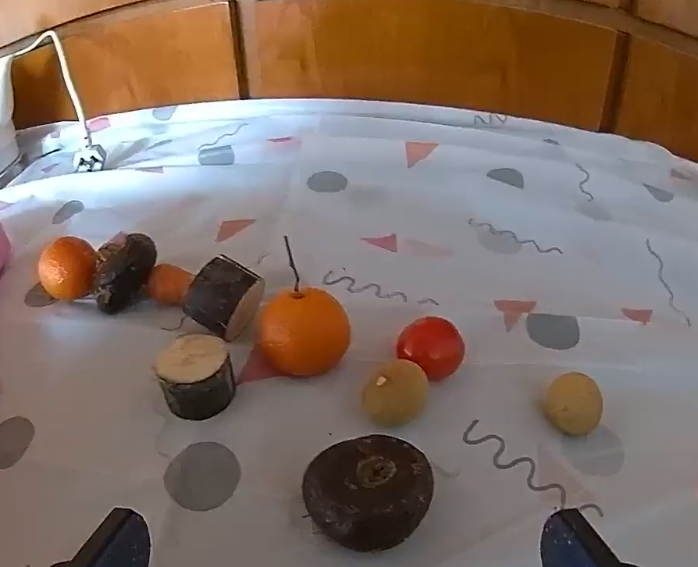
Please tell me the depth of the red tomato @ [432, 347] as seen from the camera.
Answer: Relative to the camera, the red tomato @ [432, 347] sits at a depth of 203 mm.
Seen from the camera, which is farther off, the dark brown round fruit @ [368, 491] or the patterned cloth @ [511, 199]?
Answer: When the dark brown round fruit @ [368, 491] and the patterned cloth @ [511, 199] are compared by camera distance, the farther is the patterned cloth.
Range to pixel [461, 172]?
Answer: Measured from the camera, pixel [461, 172] is 356 mm away.
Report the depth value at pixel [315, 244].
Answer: Pixel [315, 244] sits 303 mm from the camera.
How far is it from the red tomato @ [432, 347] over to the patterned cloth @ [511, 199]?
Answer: A straight line from the red tomato @ [432, 347] to the patterned cloth @ [511, 199] would be 185 mm long.
